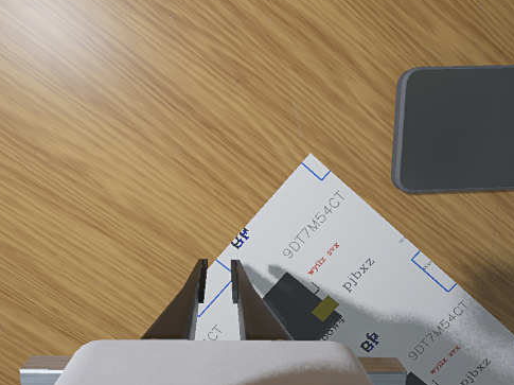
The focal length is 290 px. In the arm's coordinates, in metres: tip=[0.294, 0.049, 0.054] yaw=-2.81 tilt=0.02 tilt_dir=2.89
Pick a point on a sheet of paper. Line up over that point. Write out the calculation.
Sheet of paper: pixel (380, 312)
Spot straight below the gripper: (218, 239)
Gap right in the picture ≈ 0.114 m
Gap up in the picture ≈ -0.053 m
Picture right, in the arm's axes = (cos(yaw), sin(yaw)) = (cos(-2.81), sin(-2.81)) = (-0.946, -0.326)
Picture up, in the arm's axes = (-sin(yaw), cos(yaw)) = (0.326, -0.946)
Move = gap right × picture right + gap up × picture up = 0.114 × (-0.946, -0.326) + (-0.053) × (0.326, -0.946) = (-0.125, 0.013) m
Goal = tip + move = (0.294, 0.049) + (-0.125, 0.013) = (0.169, 0.062) m
Length of the move = √((-0.125)² + 0.013²) = 0.126 m
Lined up before the move (within 0.02 m)? 0.126 ≥ 0.02, so no
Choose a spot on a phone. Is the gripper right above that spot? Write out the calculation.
Phone: pixel (460, 128)
Spot straight below the gripper: (218, 239)
Gap right in the picture ≈ 0.145 m
Gap up in the picture ≈ 0.075 m
Picture right, in the arm's axes = (cos(yaw), sin(yaw)) = (cos(-2.81), sin(-2.81)) = (-0.946, -0.326)
Picture up, in the arm's axes = (-sin(yaw), cos(yaw)) = (0.326, -0.946)
Move = gap right × picture right + gap up × picture up = 0.145 × (-0.946, -0.326) + 0.075 × (0.326, -0.946) = (-0.113, -0.118) m
Goal = tip + move = (0.294, 0.049) + (-0.113, -0.118) = (0.181, -0.069) m
Length of the move = √((-0.113)² + (-0.118)²) = 0.163 m
Lined up (within 0.02 m)? 0.163 ≥ 0.02, so no
